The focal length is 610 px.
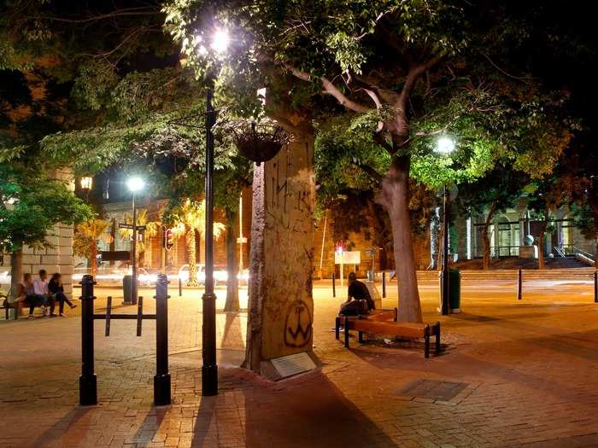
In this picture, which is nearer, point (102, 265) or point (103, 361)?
point (103, 361)

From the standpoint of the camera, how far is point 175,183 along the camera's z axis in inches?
647

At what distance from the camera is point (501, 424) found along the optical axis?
6.14 metres

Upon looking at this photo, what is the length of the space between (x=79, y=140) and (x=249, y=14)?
6144mm

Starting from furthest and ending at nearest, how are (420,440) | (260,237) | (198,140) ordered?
1. (198,140)
2. (260,237)
3. (420,440)

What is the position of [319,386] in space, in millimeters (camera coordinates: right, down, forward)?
(266, 2149, 8125)

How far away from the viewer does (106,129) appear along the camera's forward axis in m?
13.3

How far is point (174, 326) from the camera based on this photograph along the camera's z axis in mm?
14992

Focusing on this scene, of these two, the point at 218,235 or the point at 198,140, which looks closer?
the point at 198,140

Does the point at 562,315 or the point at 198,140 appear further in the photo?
the point at 562,315

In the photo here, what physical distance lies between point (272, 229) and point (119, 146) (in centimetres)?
521

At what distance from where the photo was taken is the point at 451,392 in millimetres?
7523

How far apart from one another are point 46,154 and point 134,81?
4.13 metres

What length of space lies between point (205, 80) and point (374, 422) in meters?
4.86

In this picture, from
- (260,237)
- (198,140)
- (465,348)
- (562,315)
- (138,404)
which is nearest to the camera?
(138,404)

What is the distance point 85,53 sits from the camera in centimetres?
1364

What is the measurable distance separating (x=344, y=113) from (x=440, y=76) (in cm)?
256

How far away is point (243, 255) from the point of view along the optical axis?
5162 centimetres

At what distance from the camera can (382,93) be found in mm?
12555

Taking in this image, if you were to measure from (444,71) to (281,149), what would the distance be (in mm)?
7723

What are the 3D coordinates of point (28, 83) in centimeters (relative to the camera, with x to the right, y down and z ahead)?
(-871, -454, 1977)

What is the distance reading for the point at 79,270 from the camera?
187ft

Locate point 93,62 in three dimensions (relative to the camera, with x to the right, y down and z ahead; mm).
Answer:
(-4581, -3600, 13680)
